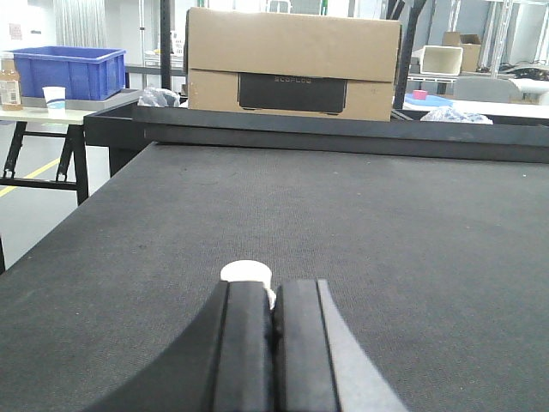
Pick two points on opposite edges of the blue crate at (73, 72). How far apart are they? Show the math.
True size ≈ 37.1 cm
Edge pixels: (18, 70), (124, 75)
Apparent size = √((124 - 18)² + (75 - 70)²) = 106 px
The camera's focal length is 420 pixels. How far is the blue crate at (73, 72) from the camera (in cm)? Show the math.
Depth = focal length × true size / apparent size = 420 × 37.1 / 106 = 147.0 cm
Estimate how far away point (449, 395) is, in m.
0.299
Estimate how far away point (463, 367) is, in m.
0.324
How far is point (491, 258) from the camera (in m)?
0.497
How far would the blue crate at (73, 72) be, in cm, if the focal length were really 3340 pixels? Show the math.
Depth = focal length × true size / apparent size = 3340 × 37.1 / 106 = 1169.0 cm
